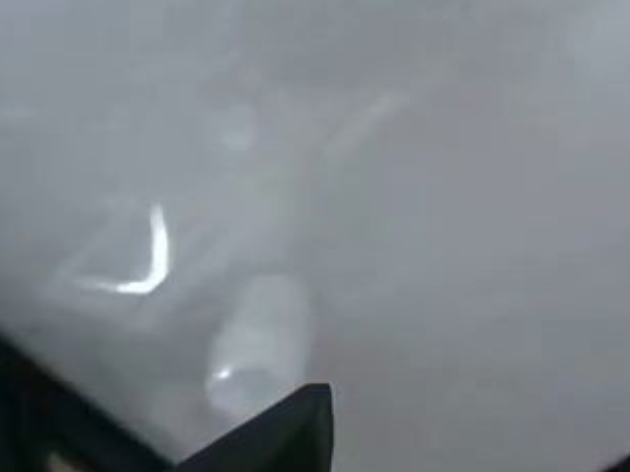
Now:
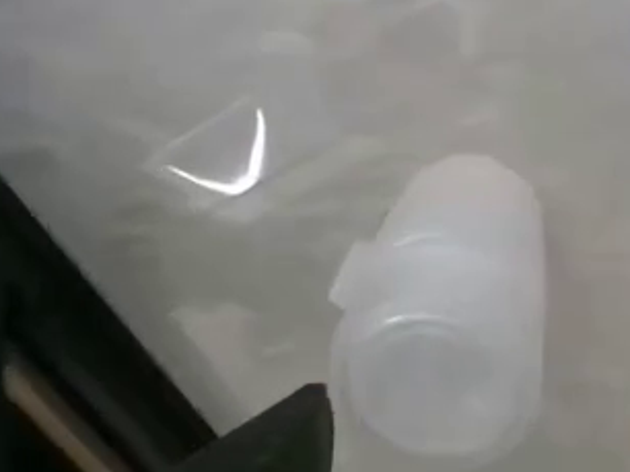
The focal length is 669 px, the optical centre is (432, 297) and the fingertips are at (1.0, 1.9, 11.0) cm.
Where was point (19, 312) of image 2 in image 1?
[41, 419]
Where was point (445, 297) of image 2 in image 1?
[254, 356]
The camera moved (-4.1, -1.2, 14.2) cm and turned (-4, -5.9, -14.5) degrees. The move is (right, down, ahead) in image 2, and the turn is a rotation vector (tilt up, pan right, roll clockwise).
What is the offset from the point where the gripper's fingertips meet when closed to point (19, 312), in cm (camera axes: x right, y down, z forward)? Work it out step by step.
Same point in image 1: (41, 419)
Lens distortion: small
With the camera's turn undone = (41, 419) rotated by (4, 5.9, 14.5) degrees = (119, 279)
Shift in x = 119 - 19 = 100 px
Pixels from centre = 119 - 432 = -313 px
Depth = (focal length * move right - pixels from centre * move ahead) / shift = (669 * (-4.1) - (-313) * 14.2) / 100 = (-2742.9 - (-4444.6)) / 100 = 1701.7 / 100 = 17.0 cm
Right of the camera = (x - centre x) * depth / focal length = (19 - 432) * 17.0 / 669 = -10.5 cm
Down from the camera = (y - centre y) * depth / focal length = (312 - 297) * 17.0 / 669 = 0.4 cm
Offset = (right, down, depth) - fingertips = (-10.5, 0.4, 17.0) - (1.0, 1.9, 11.0) = (-11.5, -1.5, 6.0) cm
Between the fingers? no
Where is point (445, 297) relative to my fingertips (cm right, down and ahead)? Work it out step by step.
Same point in image 1: (254, 356)
Lens distortion: small
With the camera's turn undone = (254, 356) rotated by (4, 5.9, 14.5) degrees = (323, 272)
Shift in x = 323 - 445 = -122 px
Pixels from centre = 323 - 432 = -109 px
Depth = (focal length * move right - pixels from centre * move ahead) / shift = (669 * (-4.1) - (-109) * 14.2) / (-122) = (-2742.9 - (-1547.8)) / (-122) = -1195.1 / (-122) = 9.8 cm
Right of the camera = (x - centre x) * depth / focal length = (445 - 432) * 9.8 / 669 = 0.2 cm
Down from the camera = (y - centre y) * depth / focal length = (297 - 297) * 9.8 / 669 = 0.0 cm
Offset = (right, down, depth) - fingertips = (0.2, 0.0, 9.8) - (1.0, 1.9, 11.0) = (-0.8, -1.9, -1.2) cm
Between the fingers? no
